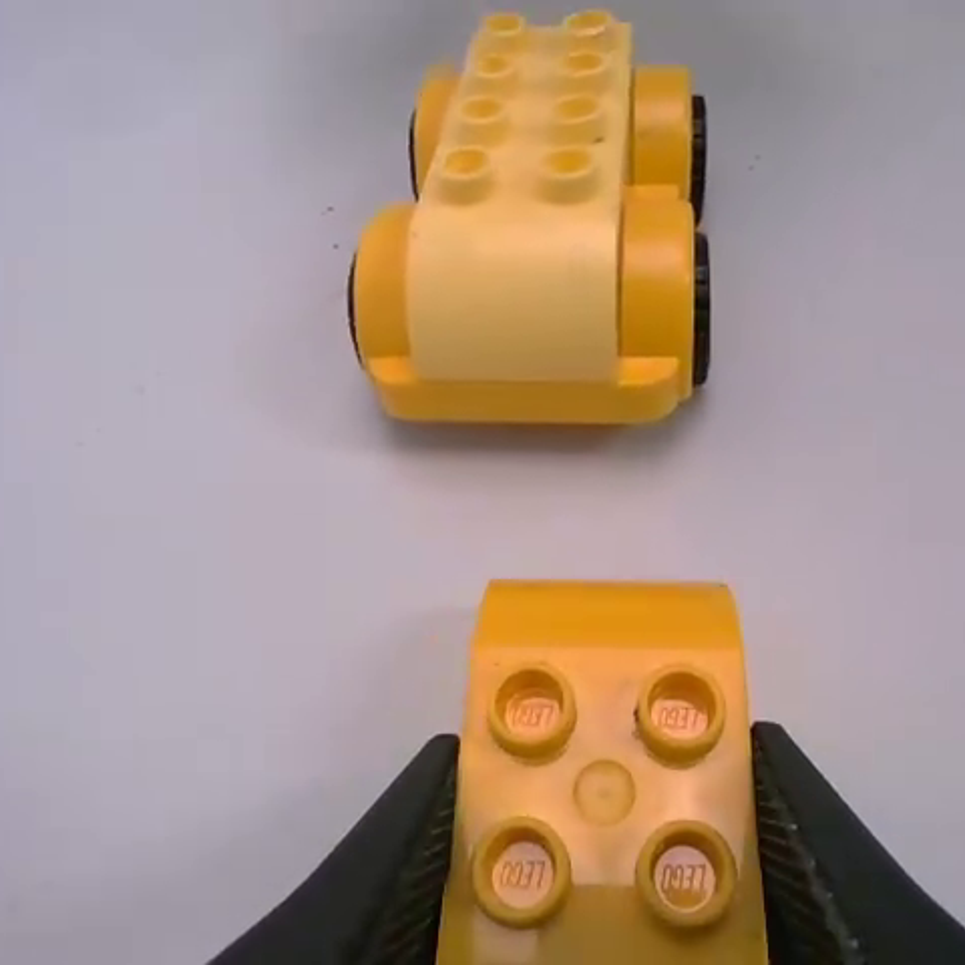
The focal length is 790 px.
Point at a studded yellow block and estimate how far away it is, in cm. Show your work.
Pixel: (604, 825)
Opposite edges: (459, 774), (750, 774)
Span in pixels = 750 - 459 = 291 px
Real span ≈ 3.0 cm
Depth = focal length · real span / span in pixels = 790 · 3.0 / 291 = 8.1 cm
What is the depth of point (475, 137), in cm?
12.9
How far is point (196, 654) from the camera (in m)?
0.120
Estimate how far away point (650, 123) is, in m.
0.150
